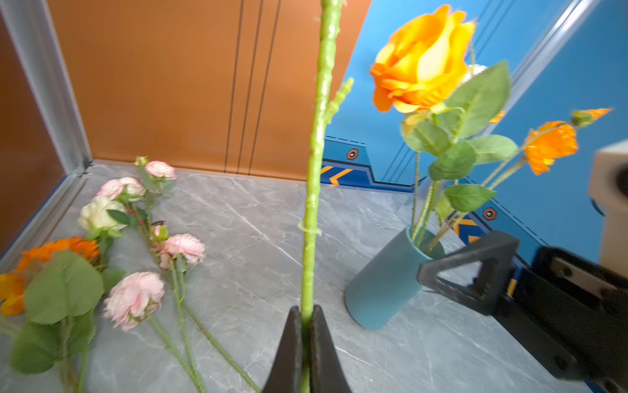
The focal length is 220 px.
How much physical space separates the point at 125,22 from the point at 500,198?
112.3 cm

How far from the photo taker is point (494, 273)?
6.75 inches

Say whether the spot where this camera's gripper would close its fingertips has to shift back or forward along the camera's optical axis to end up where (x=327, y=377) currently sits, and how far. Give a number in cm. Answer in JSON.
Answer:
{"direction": "back", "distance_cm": 3.5}

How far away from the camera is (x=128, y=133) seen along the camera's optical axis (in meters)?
0.545

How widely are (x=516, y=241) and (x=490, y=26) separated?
2.395 ft

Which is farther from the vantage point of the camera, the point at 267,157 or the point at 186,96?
the point at 267,157

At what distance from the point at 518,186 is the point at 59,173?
127.4 cm

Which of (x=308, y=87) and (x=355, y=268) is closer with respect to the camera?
(x=355, y=268)

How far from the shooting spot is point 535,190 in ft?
2.228

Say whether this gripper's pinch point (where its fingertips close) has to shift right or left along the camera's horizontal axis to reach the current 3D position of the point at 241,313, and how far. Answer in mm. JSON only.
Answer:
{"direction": "left", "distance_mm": 114}

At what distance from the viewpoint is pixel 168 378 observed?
0.305 m

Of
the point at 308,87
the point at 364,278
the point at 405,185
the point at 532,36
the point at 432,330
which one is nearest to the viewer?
the point at 364,278

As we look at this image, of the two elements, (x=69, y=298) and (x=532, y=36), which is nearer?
(x=69, y=298)

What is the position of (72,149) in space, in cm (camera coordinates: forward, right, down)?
(51.3, -54.6, -9.3)

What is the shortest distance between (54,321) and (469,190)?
52.5 cm

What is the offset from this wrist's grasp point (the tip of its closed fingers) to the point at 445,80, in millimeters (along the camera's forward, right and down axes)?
(59, 99, -124)

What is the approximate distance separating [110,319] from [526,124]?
1.144m

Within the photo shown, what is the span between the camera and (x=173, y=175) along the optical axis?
52.5 centimetres

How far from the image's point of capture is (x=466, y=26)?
0.491ft

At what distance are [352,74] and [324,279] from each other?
499 mm

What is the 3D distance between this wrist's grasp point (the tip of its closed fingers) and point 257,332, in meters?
0.347

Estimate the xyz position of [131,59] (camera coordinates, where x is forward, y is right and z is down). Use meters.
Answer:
(0.458, -0.363, -0.259)

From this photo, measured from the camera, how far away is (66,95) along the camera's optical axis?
1.508 feet

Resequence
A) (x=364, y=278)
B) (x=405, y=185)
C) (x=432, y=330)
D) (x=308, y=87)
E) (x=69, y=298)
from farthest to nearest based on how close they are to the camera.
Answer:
(x=405, y=185) → (x=308, y=87) → (x=432, y=330) → (x=364, y=278) → (x=69, y=298)

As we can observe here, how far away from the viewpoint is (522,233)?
0.698 metres

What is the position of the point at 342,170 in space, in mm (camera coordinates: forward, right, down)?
(808, 135, -76)

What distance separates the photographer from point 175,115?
0.547 metres
